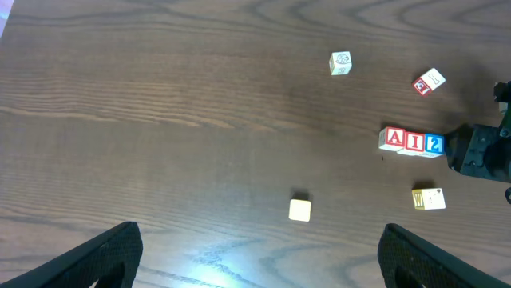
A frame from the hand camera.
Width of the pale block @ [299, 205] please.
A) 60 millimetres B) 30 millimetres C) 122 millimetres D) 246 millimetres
B) 30 millimetres
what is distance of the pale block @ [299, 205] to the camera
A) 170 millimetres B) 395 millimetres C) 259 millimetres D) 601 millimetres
B) 395 millimetres
